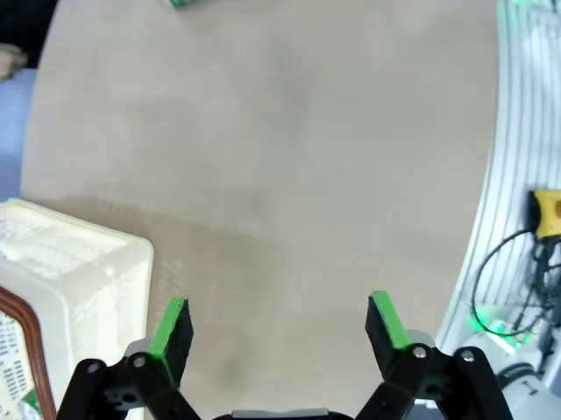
- estimated depth of point (x=122, y=406): 88 millimeters.
- depth at point (x=499, y=192): 454 millimeters.
- 3D dist point (x=377, y=37) to point (x=179, y=243): 321 millimeters.
